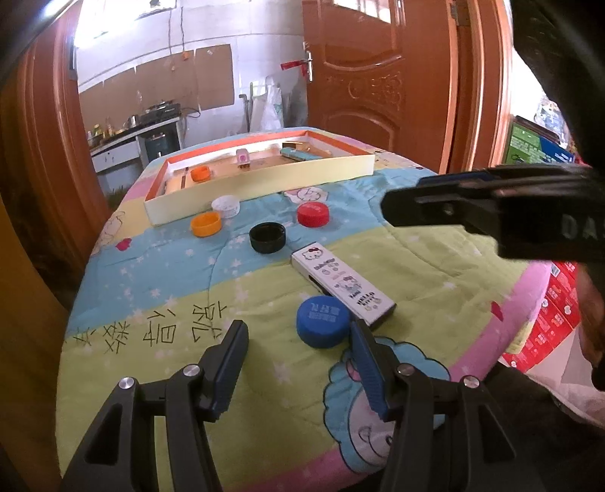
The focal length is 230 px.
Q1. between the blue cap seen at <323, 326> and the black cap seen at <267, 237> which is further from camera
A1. black cap

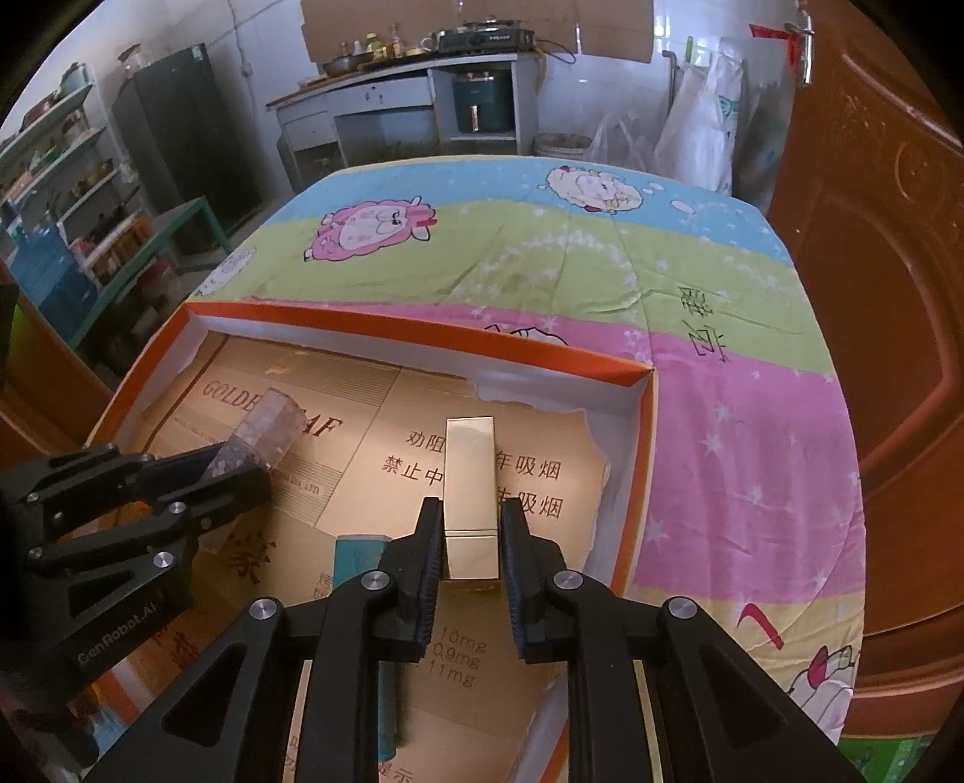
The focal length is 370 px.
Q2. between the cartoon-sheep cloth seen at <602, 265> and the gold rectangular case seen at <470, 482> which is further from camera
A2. cartoon-sheep cloth

